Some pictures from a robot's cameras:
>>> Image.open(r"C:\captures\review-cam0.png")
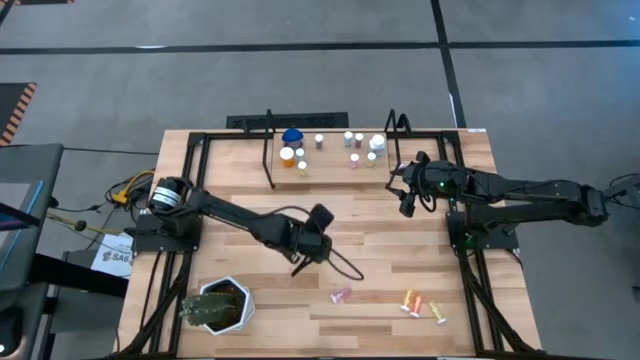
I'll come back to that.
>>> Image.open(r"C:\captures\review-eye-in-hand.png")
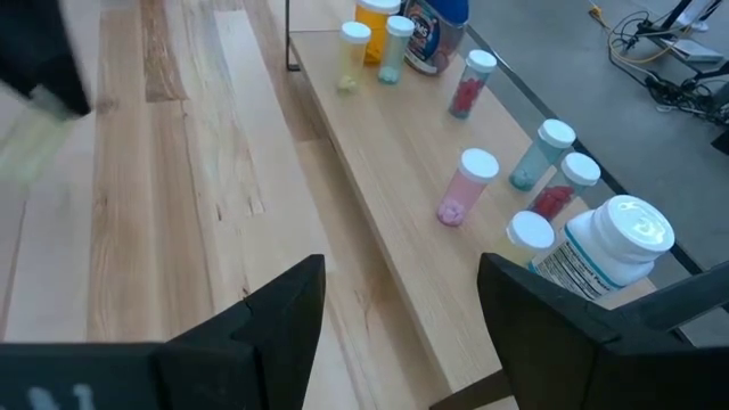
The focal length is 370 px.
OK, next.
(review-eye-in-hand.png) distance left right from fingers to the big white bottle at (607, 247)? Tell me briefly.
Just about 5.0 inches to the right.
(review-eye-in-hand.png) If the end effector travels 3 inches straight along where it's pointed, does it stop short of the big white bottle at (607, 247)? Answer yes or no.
yes
